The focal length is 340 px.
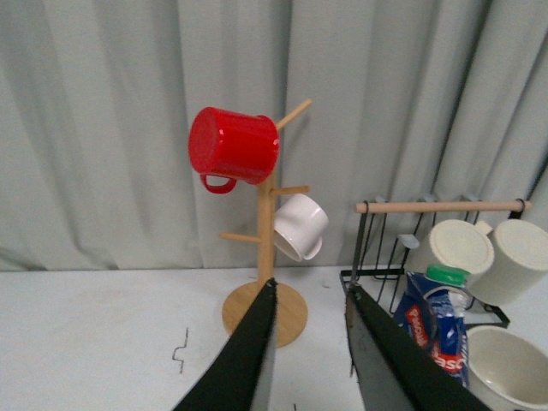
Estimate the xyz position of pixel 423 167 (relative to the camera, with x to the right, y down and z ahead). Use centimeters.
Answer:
(21.8, -6.4, 49.7)

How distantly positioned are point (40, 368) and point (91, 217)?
0.206 meters

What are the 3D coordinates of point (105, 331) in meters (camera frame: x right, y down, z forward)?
(-0.234, 0.168, 0.471)

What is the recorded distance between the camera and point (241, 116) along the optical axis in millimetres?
331

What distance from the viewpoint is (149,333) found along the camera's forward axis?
0.471 m

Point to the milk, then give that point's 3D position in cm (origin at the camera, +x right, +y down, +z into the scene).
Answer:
(437, 321), at (12.3, 8.4, 25.7)

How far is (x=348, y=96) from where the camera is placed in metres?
0.417

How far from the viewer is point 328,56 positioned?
1.271 feet

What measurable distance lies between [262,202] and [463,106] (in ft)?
0.967

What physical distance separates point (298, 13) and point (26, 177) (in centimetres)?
40.4

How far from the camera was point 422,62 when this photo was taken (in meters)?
0.413

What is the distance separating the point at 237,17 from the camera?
0.362 meters

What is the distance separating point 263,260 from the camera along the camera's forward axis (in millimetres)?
439

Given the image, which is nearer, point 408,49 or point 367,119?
point 408,49

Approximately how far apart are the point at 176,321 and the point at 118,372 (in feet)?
0.320

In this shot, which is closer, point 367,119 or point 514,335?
point 514,335

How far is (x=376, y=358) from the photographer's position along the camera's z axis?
0.262 feet

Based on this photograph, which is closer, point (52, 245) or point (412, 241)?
point (412, 241)
